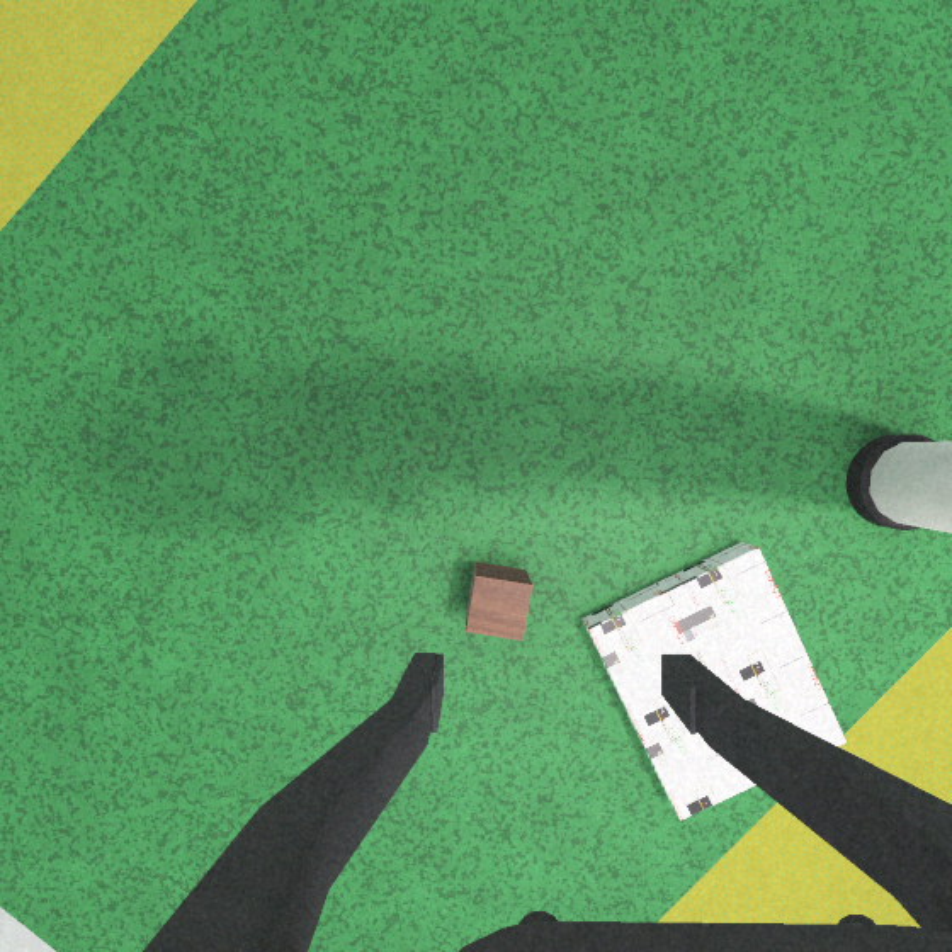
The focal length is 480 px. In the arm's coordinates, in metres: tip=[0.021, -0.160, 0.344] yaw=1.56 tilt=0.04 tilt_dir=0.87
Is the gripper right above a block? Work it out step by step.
Block: pixel (498, 600)
Where the gripper would land: (498, 525)
Error right in the image: about -0.002 m
Error up in the image: about -0.058 m
Image right, in the arm's axes = (cos(yaw), sin(yaw)) = (cos(1.56), sin(1.56)) = (0.011, 1.000)
Image up, in the arm's axes = (-sin(yaw), cos(yaw)) = (-1.000, 0.011)
Move = error right * image right + error up * image up = -0.002 * (0.011, 1.000) + (-0.058) * (-1.000, 0.011) = (0.058, -0.003) m
Target = tip + move = (0.021, -0.160) + (0.058, -0.003) = (0.079, -0.163) m
Distance to move = sqrt(0.058^2 + (-0.003)^2) = 0.058 m
Lined up (within 0.02 m)? 0.058 >= 0.02, so no
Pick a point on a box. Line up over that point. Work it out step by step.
Box: pixel (728, 638)
Where the gripper would land: (498, 525)
Error right in the image: about 0.211 m
Error up in the image: about -0.102 m
Image right, in the arm's axes = (cos(yaw), sin(yaw)) = (cos(1.56), sin(1.56)) = (0.011, 1.000)
Image up, in the arm's axes = (-sin(yaw), cos(yaw)) = (-1.000, 0.011)
Move = error right * image right + error up * image up = 0.211 * (0.011, 1.000) + (-0.102) * (-1.000, 0.011) = (0.104, 0.210) m
Target = tip + move = (0.021, -0.160) + (0.104, 0.210) = (0.125, 0.050) m
Distance to move = sqrt(0.104^2 + 0.210^2) = 0.234 m
Lined up to begin with (within 0.02 m)? 0.234 >= 0.02, so no
